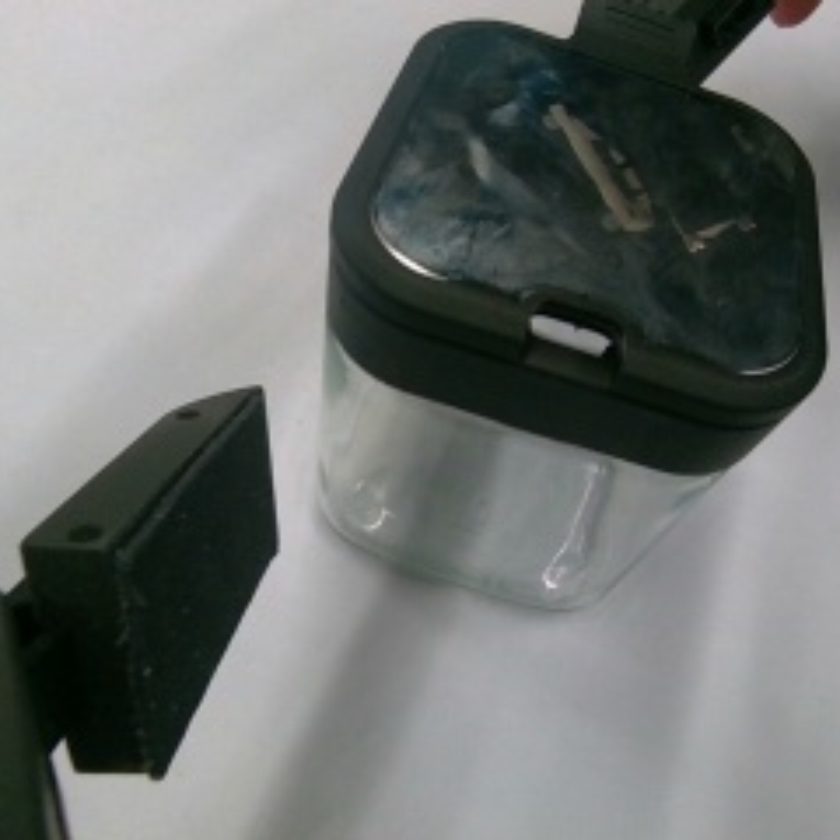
Question: Let's figure out how wide the black hinged lid is.
Answer: 7.1 centimeters

